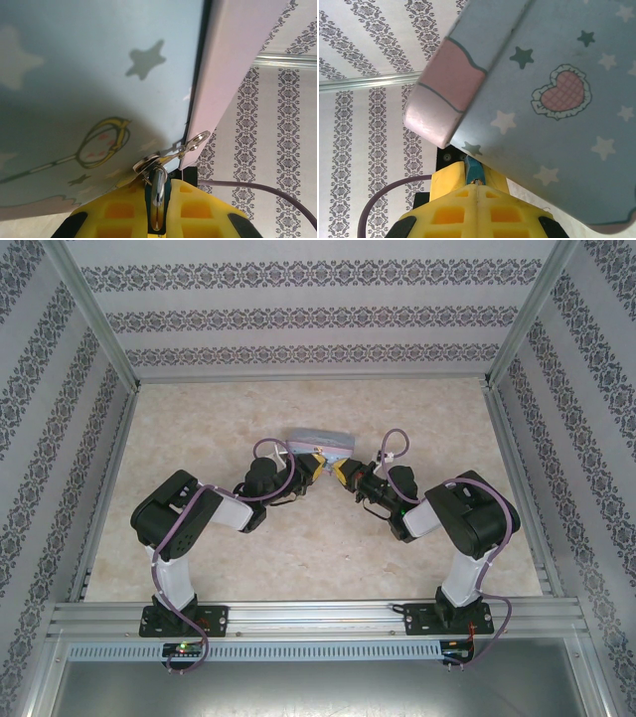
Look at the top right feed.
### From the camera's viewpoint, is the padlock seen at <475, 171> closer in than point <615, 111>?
no

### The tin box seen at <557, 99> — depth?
around 66 millimetres

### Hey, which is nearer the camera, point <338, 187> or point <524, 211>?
point <524, 211>

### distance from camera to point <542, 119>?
around 67 millimetres

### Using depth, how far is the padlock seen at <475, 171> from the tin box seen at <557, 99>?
around 68 millimetres

